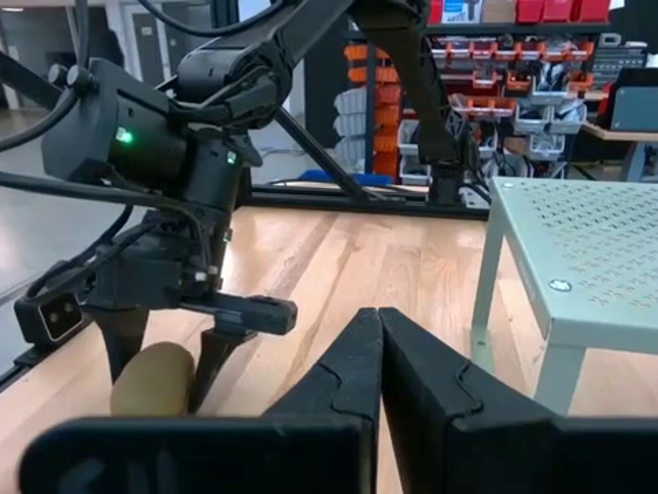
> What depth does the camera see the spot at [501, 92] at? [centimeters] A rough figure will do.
220 centimeters
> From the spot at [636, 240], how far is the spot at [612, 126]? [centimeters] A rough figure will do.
221 centimeters
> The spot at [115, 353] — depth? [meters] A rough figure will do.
0.33 meters
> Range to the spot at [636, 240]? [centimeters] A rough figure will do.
24 centimeters
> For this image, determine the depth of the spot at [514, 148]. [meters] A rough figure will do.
2.28 meters
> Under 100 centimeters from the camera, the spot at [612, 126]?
no
